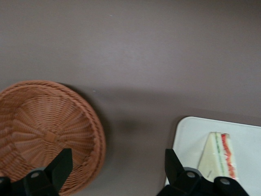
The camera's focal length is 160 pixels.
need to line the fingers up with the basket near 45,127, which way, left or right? To center on the basket near 45,127, the arm must translate left.
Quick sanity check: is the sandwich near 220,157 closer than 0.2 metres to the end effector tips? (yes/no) No
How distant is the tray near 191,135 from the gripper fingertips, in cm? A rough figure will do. Straight-line range from the fingertips to the tray near 191,135: 30 centimetres.
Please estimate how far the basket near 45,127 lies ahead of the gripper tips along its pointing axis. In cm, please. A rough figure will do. The forward offset of the basket near 45,127 from the gripper's fingertips along the gripper's axis is 24 centimetres.
